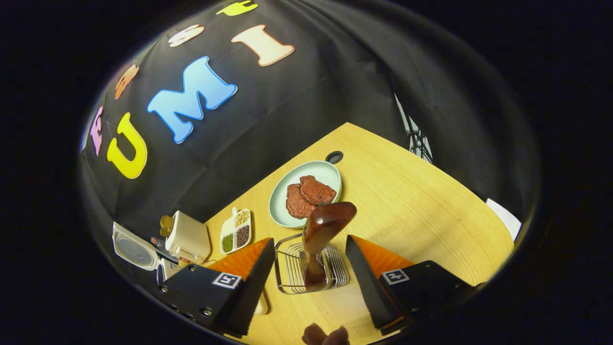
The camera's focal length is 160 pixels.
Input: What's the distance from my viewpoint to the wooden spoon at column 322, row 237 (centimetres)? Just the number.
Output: 9.1
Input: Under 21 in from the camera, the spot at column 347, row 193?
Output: Yes
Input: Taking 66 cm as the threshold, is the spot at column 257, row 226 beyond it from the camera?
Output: No
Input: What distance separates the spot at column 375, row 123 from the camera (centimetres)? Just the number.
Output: 59.8
